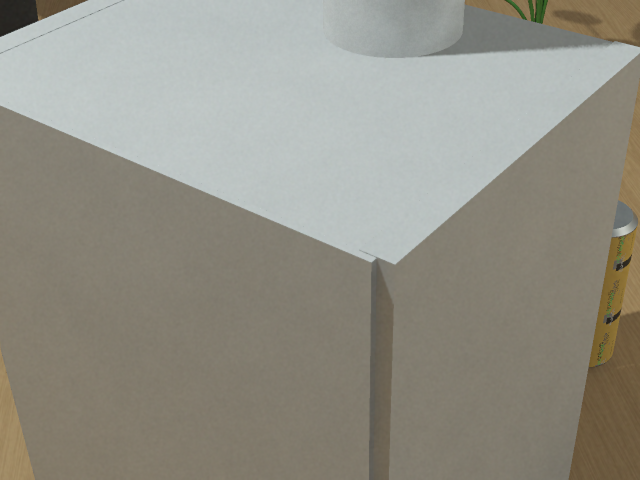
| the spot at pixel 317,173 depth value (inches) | 17.0 |
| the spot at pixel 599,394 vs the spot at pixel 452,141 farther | spot at pixel 599,394 |
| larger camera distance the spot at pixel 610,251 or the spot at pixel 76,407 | spot at pixel 610,251 |
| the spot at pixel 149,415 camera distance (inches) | 21.5 |
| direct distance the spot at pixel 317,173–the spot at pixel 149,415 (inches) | 7.5 |
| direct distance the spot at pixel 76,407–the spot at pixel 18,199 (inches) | 5.6 |
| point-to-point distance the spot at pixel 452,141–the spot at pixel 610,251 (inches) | 12.9 |
